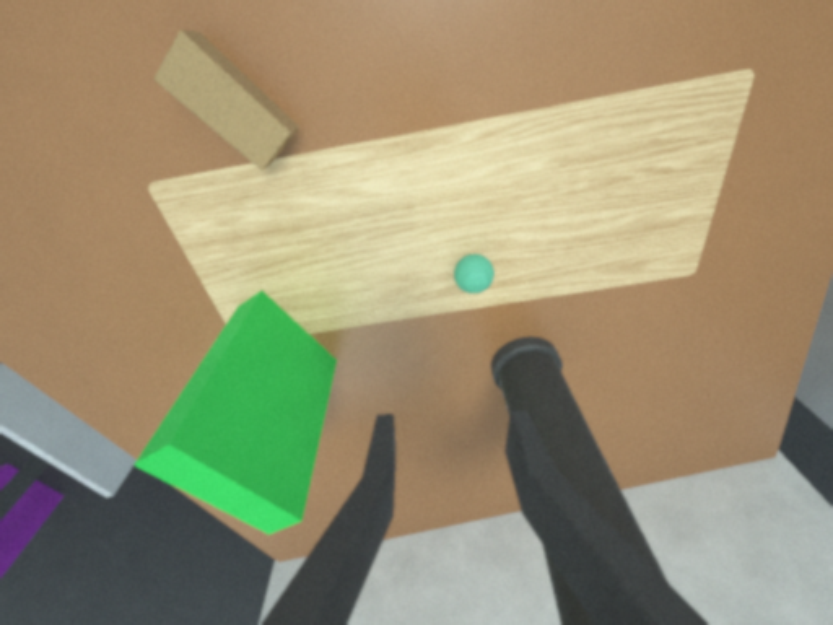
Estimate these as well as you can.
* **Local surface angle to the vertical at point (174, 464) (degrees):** 90
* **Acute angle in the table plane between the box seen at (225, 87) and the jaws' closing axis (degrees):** 46
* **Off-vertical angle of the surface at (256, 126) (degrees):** 90
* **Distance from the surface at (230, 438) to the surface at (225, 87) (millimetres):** 273
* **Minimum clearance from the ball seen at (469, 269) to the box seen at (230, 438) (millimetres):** 191
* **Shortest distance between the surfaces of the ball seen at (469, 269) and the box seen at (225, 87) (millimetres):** 193
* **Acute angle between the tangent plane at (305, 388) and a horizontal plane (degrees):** 90
